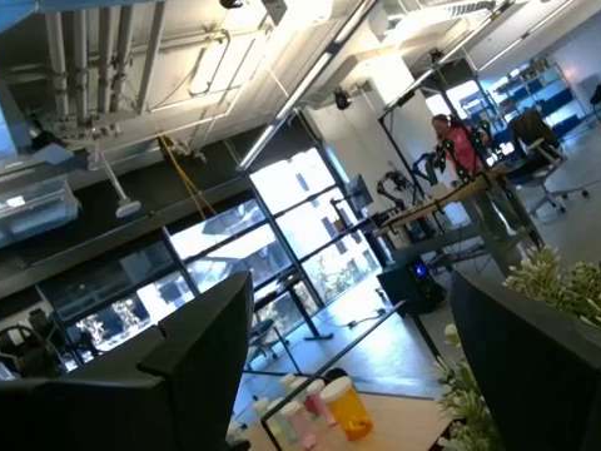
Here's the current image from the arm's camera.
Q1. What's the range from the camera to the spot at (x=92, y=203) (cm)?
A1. approx. 360.9 cm

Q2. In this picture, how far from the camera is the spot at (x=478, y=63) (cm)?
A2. approx. 422.1 cm

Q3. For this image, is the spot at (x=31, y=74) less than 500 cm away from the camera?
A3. yep

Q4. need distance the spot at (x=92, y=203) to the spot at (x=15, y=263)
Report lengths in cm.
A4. approx. 72.6 cm

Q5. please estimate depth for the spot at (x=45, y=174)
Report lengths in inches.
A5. approx. 110.8 in

